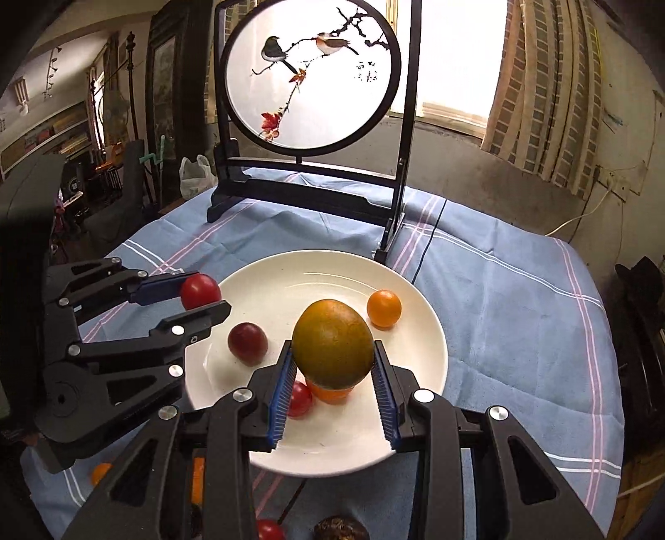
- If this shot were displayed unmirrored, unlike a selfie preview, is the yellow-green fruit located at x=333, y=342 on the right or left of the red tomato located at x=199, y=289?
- right
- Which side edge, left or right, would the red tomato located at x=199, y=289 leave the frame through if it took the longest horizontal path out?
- right
